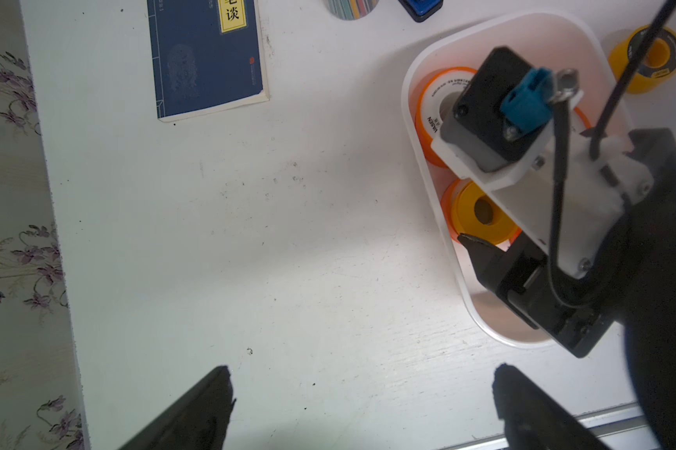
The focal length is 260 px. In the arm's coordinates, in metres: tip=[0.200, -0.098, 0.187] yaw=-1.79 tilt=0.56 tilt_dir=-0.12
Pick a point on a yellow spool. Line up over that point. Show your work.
Yellow spool: pixel (662, 62)
Where the gripper would land: (382, 298)
Error right in the picture: about 0.269 m
Error up in the picture: about 0.212 m
Picture right, in the arm's axes = (cos(yaw), sin(yaw)) = (cos(-1.79), sin(-1.79)) = (-0.217, -0.976)
Picture up, in the arm's axes = (-sin(yaw), cos(yaw)) = (0.976, -0.217)
Move = error right * picture right + error up * picture up = 0.269 * (-0.217, -0.976) + 0.212 * (0.976, -0.217) = (0.149, -0.309) m
New position = tip + move = (0.200, -0.098) + (0.149, -0.309) = (0.349, -0.407) m
Distance to move = sqrt(0.149^2 + (-0.309)^2) = 0.343 m
Lined up to begin with (within 0.02 m)? 0.343 >= 0.02, so no
